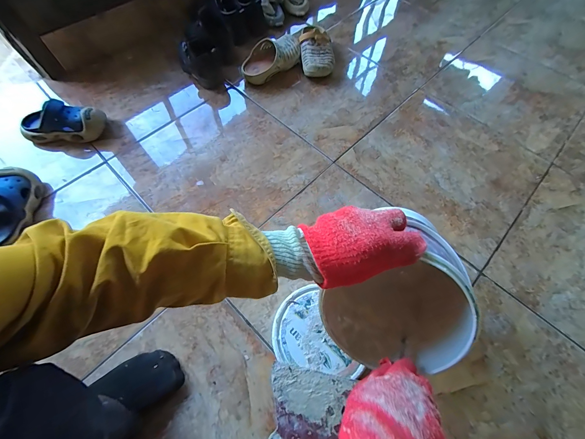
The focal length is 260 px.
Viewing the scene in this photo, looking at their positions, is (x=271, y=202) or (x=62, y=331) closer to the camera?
(x=62, y=331)

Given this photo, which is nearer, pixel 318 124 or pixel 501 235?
pixel 501 235

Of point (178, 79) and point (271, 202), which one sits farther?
point (178, 79)

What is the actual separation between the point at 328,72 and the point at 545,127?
2.069ft

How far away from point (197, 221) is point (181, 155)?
45.9 centimetres

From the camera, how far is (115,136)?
70.3 cm

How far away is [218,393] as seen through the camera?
0.44 metres

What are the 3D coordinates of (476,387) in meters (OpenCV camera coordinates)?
(0.319, 0.290, 0.456)

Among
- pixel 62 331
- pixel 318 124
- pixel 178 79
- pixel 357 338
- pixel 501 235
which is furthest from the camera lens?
pixel 178 79

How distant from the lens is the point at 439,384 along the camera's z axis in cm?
45.8

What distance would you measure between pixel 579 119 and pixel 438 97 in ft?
1.31

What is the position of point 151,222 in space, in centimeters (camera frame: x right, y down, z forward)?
(-13.4, 0.3, 25.0)

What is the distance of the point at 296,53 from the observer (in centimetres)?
80.8

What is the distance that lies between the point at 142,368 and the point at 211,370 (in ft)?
0.36

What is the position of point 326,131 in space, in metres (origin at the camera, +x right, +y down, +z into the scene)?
(0.092, -0.236, 0.710)

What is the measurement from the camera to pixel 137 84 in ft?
2.55

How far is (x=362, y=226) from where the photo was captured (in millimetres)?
279

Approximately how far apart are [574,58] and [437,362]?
120.0 cm

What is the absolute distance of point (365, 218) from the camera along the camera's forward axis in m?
0.29

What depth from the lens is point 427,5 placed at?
1020 mm

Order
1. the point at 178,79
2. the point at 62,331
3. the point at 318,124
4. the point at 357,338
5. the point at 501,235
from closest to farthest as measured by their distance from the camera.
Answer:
1. the point at 62,331
2. the point at 357,338
3. the point at 501,235
4. the point at 318,124
5. the point at 178,79

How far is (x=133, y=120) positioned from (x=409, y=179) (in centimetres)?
74.6

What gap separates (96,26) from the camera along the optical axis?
76.2 centimetres
